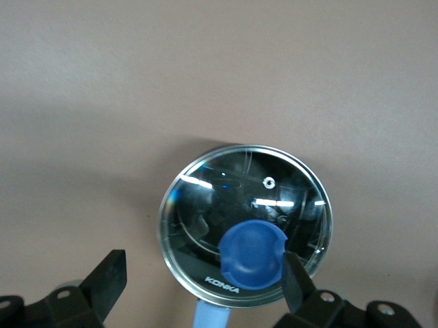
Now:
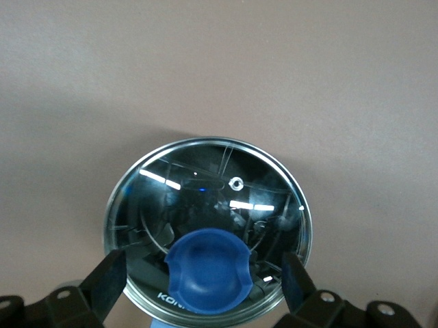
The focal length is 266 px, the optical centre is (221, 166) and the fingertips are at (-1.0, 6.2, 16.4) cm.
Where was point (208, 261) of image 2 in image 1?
[252, 246]
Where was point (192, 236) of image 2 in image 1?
[239, 226]
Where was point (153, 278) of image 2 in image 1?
[194, 265]
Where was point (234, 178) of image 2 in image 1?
[267, 177]
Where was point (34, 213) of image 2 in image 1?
[85, 215]
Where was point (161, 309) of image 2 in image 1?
[206, 292]
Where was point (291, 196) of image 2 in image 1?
[311, 192]
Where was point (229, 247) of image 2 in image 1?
[269, 234]
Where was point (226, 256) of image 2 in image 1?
[266, 242]
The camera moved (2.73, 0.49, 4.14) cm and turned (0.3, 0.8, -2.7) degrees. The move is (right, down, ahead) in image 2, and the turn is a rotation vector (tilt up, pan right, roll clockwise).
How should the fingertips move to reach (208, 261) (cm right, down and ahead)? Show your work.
Match in image 1: (252, 246)
Lens distortion: small
Without the rotation = (252, 246) rotated by (-0.3, -0.8, 2.7) degrees = (244, 249)
Disparity in x = 244 − 208 = 36 px
Pixels from centre = 244 − 221 = 23 px
Depth = (focal length × move right − pixels from centre × move ahead) ÷ disparity = (266 × 2.73 − 23 × 4.14) ÷ 36 = (726.18 − 95.22) ÷ 36 = 630.96 ÷ 36 = 17.5 cm
Right of the camera = (x − centre x) × depth ÷ focal length = (208 − 221) × 17.5 ÷ 266 = -0.9 cm
Down from the camera = (y − centre y) × depth ÷ focal length = (261 − 166) × 17.5 ÷ 266 = 6.2 cm
From the fingertips = (right, down, depth) − fingertips = (-0.9, 6.2, 17.5) − (-1.0, 6.2, 16.4) = (0.1, 0.0, 1.1) cm
Would closing now pinch that exact spot? maybe
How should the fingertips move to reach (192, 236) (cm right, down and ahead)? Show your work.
Match in image 1: (239, 226)
Lens distortion: small
Without the rotation = (239, 226) rotated by (-0.3, -0.8, 2.7) degrees = (232, 228)
Disparity in x = 232 − 192 = 40 px
Pixels from centre = 232 − 221 = 11 px
Depth = (focal length × move right − pixels from centre × move ahead) ÷ disparity = (266 × 2.73 − 11 × 4.14) ÷ 40 = (726.18 − 45.54) ÷ 40 = 680.64 ÷ 40 = 17.0 cm
Right of the camera = (x − centre x) × depth ÷ focal length = (192 − 221) × 17.0 ÷ 266 = -1.9 cm
Down from the camera = (y − centre y) × depth ÷ focal length = (236 − 166) × 17.0 ÷ 266 = 4.5 cm
From the fingertips = (right, down, depth) − fingertips = (-1.9, 4.5, 17.0) − (-1.0, 6.2, 16.4) = (-0.9, -1.7, 0.6) cm
Would closing now pinch that exact spot? maybe
